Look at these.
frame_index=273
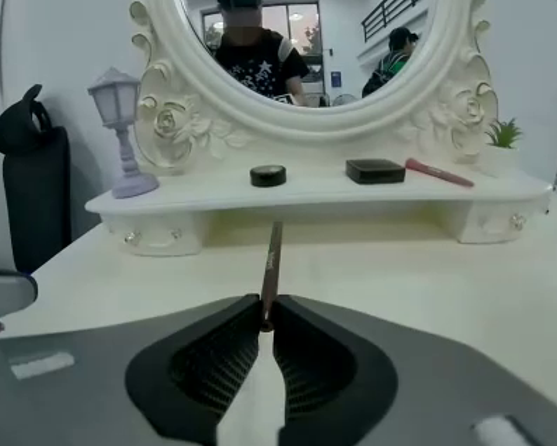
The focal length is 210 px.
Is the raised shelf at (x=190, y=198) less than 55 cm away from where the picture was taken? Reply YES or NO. YES.
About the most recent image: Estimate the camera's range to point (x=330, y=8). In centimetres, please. 289.6
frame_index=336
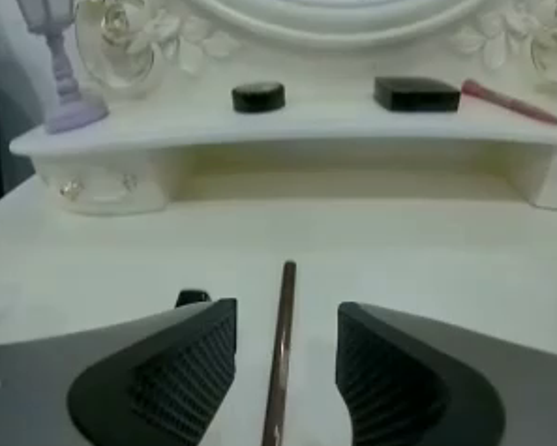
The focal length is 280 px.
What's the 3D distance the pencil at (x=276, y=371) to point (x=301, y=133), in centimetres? 16.0
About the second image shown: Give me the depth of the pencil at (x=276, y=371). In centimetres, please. 15.2
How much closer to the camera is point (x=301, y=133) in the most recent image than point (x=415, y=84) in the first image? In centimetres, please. 3.6
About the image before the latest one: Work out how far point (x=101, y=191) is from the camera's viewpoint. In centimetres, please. 49.6
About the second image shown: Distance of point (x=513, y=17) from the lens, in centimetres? 19.6
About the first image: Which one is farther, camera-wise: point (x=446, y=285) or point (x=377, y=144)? point (x=377, y=144)
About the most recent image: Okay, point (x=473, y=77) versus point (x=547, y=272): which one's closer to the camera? point (x=547, y=272)
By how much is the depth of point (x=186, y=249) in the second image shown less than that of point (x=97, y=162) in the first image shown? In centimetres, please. 21.1
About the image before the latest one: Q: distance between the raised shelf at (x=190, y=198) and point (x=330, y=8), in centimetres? 506.8
